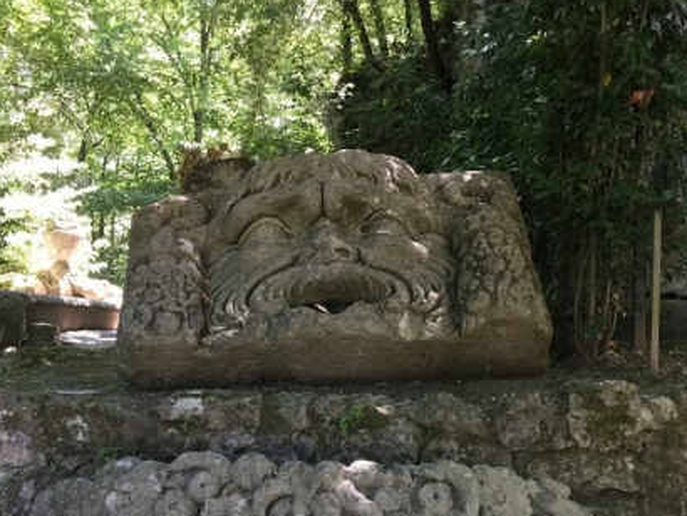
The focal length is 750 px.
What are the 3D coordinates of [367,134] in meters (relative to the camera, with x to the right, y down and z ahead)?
(0.28, -1.39, 8.64)

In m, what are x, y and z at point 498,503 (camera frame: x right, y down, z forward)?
(0.49, 0.77, 2.30)

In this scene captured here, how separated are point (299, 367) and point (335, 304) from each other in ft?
1.17

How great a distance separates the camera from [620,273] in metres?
3.53

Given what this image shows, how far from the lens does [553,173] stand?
137 inches

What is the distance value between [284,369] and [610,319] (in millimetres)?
1623

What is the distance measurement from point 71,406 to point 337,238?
4.12ft

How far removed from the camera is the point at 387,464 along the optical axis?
2.60 meters

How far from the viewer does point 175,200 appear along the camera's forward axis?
364cm

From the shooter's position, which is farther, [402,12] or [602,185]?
[402,12]

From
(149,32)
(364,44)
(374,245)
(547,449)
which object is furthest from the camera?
(149,32)

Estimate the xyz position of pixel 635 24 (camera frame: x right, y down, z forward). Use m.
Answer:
(1.35, -1.07, 3.48)

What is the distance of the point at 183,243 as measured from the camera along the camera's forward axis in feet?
11.1

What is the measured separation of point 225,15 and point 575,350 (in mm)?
6968

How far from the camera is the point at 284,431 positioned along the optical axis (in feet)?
8.88

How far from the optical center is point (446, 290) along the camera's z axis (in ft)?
10.3

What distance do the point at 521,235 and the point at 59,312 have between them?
7.36 m

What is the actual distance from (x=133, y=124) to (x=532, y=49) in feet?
38.4

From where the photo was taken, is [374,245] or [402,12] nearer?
[374,245]

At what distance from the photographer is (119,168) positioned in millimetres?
19564

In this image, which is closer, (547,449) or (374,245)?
(547,449)

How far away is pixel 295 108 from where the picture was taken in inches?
456

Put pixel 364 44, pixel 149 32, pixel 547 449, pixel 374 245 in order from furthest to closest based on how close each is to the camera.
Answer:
pixel 149 32, pixel 364 44, pixel 374 245, pixel 547 449
